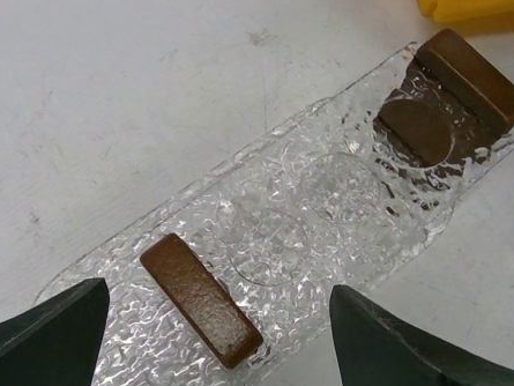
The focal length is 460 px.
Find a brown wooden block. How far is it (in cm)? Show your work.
Pixel: (201, 298)
Endpoints: (156, 243), (248, 356)
Size in the image = √((248 − 156)² + (356 − 243)²) = 146 px
True size ≈ 5.8 cm
Distance from the camera = focal length × true size / size in the image = 460 × 5.8 / 146 = 18.3 cm
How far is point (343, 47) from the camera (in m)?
0.316
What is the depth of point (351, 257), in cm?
26.9
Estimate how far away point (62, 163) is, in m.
0.282
